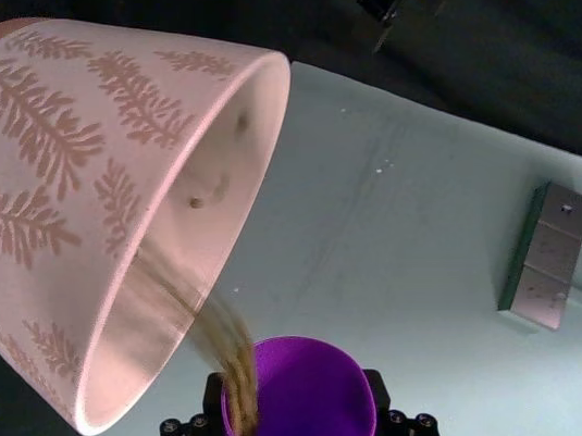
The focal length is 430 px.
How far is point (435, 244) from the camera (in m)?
0.777
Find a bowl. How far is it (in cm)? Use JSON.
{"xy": [46, 186], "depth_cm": 9.0}
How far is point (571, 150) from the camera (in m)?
0.764
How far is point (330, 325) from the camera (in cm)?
73.3
